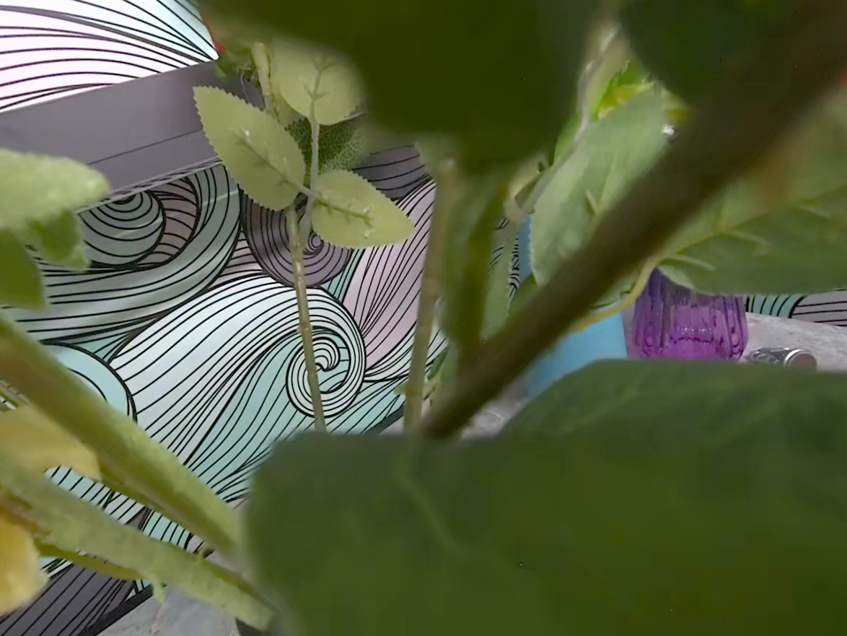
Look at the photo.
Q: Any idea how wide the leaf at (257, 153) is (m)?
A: 0.026m
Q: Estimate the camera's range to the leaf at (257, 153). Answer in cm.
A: 19.7cm
